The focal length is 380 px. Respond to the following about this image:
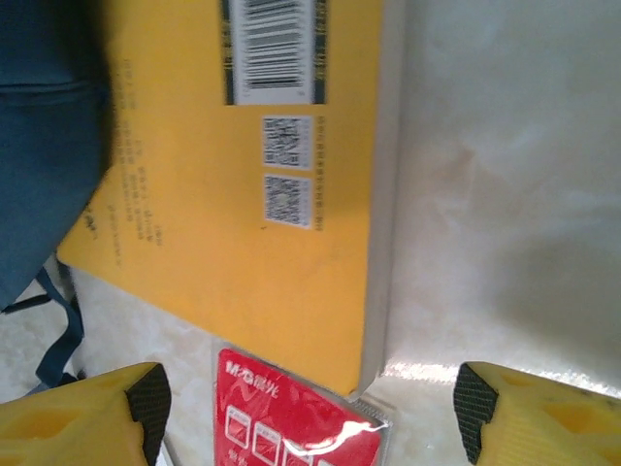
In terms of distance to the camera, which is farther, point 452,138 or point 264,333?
point 264,333

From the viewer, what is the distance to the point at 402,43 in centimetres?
9.9

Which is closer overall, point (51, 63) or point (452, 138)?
point (452, 138)

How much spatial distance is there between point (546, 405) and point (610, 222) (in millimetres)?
45

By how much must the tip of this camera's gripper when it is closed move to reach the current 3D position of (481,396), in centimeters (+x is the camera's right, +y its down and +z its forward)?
(3.6, -0.1, -1.3)

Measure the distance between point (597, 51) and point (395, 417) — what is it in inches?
4.79

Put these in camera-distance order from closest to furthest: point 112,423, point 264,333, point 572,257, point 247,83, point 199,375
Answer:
point 112,423 → point 572,257 → point 247,83 → point 264,333 → point 199,375

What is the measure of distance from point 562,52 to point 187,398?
0.231m

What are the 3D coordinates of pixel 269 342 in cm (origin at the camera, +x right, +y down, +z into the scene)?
(-1.5, 3.8, 13.9)

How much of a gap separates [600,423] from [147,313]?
0.213m

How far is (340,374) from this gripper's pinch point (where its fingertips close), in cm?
3.1

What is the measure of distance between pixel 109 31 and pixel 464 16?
0.419ft

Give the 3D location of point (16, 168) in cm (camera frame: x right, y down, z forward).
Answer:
(-10.8, -2.5, 13.8)

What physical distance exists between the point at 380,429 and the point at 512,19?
13.3 cm

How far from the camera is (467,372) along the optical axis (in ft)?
0.285

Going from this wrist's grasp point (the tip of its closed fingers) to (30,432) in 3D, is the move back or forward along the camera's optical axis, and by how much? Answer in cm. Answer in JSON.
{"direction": "back", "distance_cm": 2.5}

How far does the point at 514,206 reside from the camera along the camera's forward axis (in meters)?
0.095

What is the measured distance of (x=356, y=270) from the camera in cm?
10.9

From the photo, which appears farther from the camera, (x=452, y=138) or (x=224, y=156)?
(x=224, y=156)

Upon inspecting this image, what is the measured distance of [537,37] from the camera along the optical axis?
84 mm

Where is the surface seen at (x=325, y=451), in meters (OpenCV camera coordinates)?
(0.006, 0.085, 0.151)

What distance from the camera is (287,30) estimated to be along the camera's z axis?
10.1cm

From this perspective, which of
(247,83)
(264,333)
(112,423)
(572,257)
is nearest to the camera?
(112,423)

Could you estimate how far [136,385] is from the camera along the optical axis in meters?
0.079

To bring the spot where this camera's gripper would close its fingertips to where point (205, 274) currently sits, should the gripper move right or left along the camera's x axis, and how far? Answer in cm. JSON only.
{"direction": "left", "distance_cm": 4.2}

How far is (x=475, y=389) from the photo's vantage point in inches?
3.27

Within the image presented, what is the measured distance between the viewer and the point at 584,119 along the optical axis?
0.083 m
